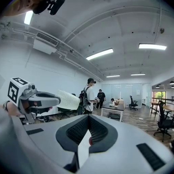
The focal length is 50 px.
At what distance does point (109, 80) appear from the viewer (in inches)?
205.38

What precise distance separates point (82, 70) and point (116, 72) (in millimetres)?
3496

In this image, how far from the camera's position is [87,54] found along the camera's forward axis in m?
2.885

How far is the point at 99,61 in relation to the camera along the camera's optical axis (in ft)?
11.415

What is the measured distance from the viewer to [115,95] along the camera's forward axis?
15.549ft

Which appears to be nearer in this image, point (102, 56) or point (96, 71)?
point (102, 56)

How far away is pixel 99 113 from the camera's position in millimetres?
2918

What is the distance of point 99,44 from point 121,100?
429.3cm

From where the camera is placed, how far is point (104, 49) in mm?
2359

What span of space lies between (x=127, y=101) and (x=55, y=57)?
634.4 centimetres

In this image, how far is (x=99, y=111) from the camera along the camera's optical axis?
10.880ft

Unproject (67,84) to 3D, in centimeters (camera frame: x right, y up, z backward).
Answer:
(-107.8, 16.1, -274.5)

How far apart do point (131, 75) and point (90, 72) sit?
3.205 m

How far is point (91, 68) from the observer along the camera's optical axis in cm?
424.9

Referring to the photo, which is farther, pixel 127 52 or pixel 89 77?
pixel 89 77

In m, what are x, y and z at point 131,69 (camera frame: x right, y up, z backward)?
(3.938, 1.565, -3.581)

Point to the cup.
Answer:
(68,100)

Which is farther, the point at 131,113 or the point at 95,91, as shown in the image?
the point at 95,91
